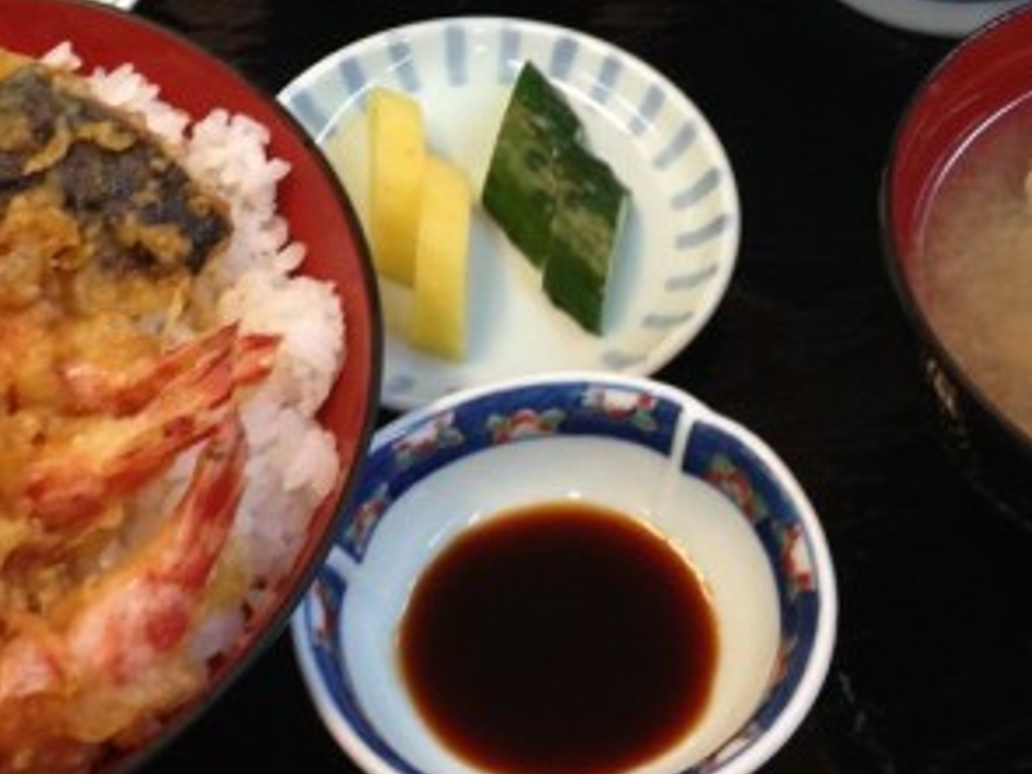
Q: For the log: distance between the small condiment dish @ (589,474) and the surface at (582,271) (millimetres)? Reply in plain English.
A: Roughly 46 mm.
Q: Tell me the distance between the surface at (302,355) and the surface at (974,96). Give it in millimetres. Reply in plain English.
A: It comes to 133 mm.
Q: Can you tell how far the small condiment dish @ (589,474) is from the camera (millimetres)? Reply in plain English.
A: Looks like 418 mm.
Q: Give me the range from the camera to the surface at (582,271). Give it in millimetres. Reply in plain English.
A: I'd estimate 446 mm.
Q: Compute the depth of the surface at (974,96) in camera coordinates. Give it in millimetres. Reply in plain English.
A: I'd say 418 mm.
